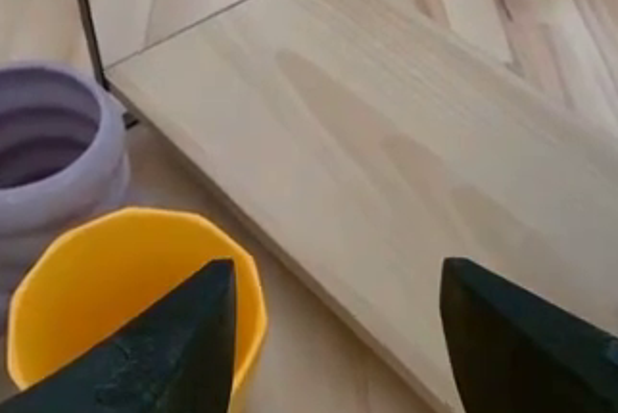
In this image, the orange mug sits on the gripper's left.
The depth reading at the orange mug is 10.1 inches.
